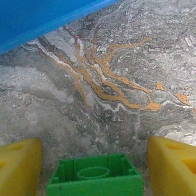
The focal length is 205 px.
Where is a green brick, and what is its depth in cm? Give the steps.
Position in the image: (95, 177)
Edges: (52, 174), (140, 174)
Apparent span = 140 − 52 = 88 px
Real span ≈ 3.1 cm
Distance = focal length × real span / apparent span = 205 × 3.1 / 88 = 7.2 cm
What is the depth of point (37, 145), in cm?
8.8
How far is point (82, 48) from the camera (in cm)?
10.5
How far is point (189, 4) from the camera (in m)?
0.109
